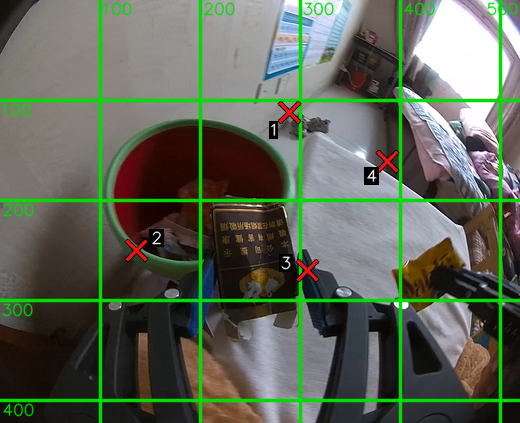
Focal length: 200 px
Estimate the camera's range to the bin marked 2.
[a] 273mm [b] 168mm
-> b
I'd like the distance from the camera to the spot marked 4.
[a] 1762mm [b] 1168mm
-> b
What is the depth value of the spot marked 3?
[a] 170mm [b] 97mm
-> b
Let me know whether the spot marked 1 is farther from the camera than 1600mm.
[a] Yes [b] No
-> b
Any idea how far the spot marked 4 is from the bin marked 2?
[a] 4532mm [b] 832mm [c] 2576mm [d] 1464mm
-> d
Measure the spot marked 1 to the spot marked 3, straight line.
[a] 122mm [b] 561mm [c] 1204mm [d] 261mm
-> c
